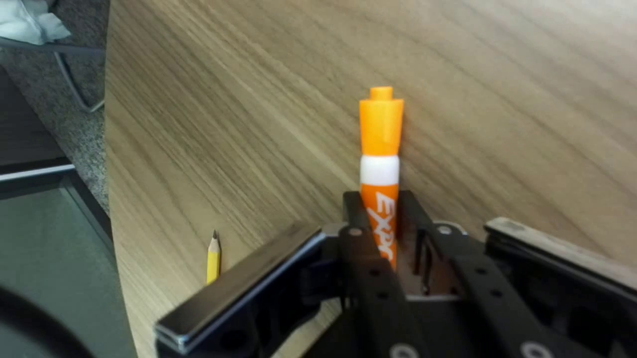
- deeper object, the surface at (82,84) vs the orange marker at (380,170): the surface at (82,84)
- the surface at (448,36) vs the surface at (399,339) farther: the surface at (448,36)
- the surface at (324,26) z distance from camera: 17.5 cm
